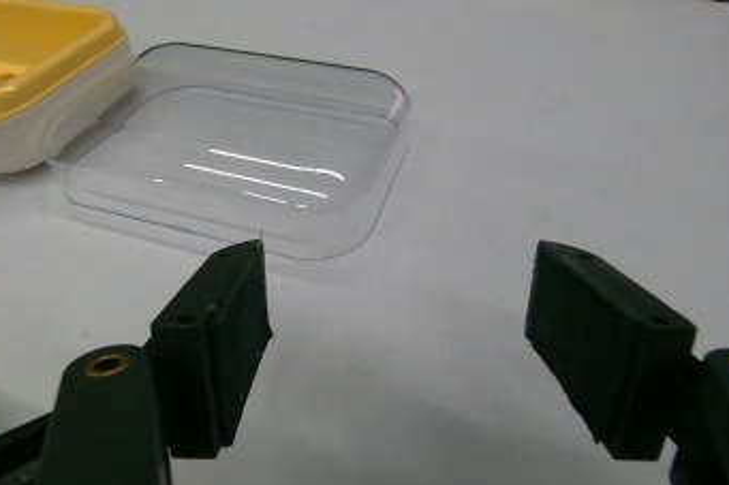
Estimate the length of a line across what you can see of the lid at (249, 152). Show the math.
Physical size ≈ 13.6 cm
Opposite edges: (55, 124), (394, 173)
Size in pixels = √((394 - 55)² + (173 - 124)²) = 343 px
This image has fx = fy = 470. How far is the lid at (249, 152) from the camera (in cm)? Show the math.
Depth = focal length × physical size / size in pixels = 470 × 13.6 / 343 = 18.6 cm
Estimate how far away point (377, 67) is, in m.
0.251
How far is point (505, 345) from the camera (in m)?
0.137
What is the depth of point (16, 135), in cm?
17.1
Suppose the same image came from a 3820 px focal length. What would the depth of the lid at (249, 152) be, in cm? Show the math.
Depth = focal length × physical size / size in pixels = 3820 × 13.6 / 343 = 151.5 cm
